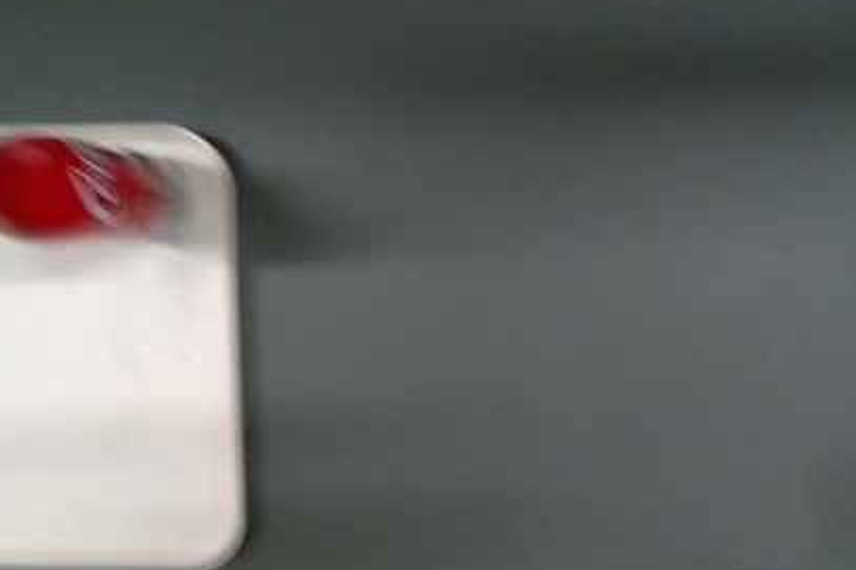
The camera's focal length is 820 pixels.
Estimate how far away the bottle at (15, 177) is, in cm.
36.7
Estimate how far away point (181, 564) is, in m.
0.494
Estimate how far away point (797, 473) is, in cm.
48.8
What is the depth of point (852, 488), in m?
0.489
